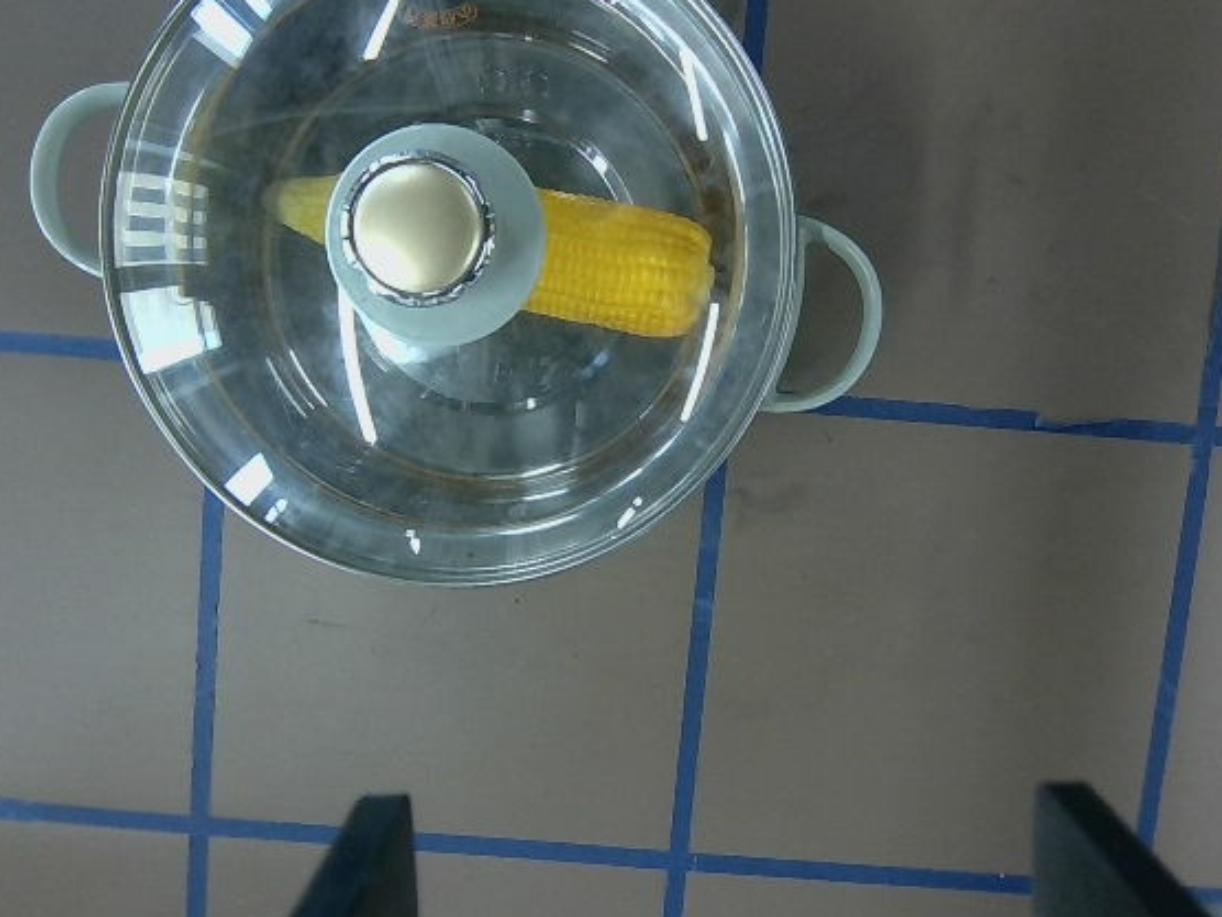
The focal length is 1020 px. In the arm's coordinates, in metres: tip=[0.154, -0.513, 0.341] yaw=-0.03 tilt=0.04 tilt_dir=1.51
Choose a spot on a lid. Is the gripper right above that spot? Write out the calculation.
Lid: at (451, 278)
Where the gripper would land: (666, 515)
Error right in the picture ≈ -0.065 m
Error up in the picture ≈ 0.098 m
Picture right, in the arm's axes = (cos(yaw), sin(yaw)) = (cos(-0.03), sin(-0.03)) = (1.000, -0.030)
Picture up, in the arm's axes = (-sin(yaw), cos(yaw)) = (0.030, 1.000)
Move = error right · picture right + error up · picture up = -0.065 · (1.000, -0.030) + 0.098 · (0.030, 1.000) = (-0.062, 0.100) m
New position = tip + move = (0.154, -0.513) + (-0.062, 0.100) = (0.092, -0.413) m
Length of the move = √((-0.062)² + 0.100²) = 0.118 m
Lined up (within 0.02 m)? 0.118 ≥ 0.02, so no
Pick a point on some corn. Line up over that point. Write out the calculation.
Corn: at (627, 269)
Where the gripper would land: (666, 515)
Error right in the picture ≈ -0.016 m
Error up in the picture ≈ 0.110 m
Picture right, in the arm's axes = (cos(yaw), sin(yaw)) = (cos(-0.03), sin(-0.03)) = (1.000, -0.030)
Picture up, in the arm's axes = (-sin(yaw), cos(yaw)) = (0.030, 1.000)
Move = error right · picture right + error up · picture up = -0.016 · (1.000, -0.030) + 0.110 · (0.030, 1.000) = (-0.013, 0.110) m
New position = tip + move = (0.154, -0.513) + (-0.013, 0.110) = (0.141, -0.403) m
Length of the move = √((-0.013)² + 0.110²) = 0.111 m
Lined up already (within 0.02 m)? 0.111 ≥ 0.02, so no
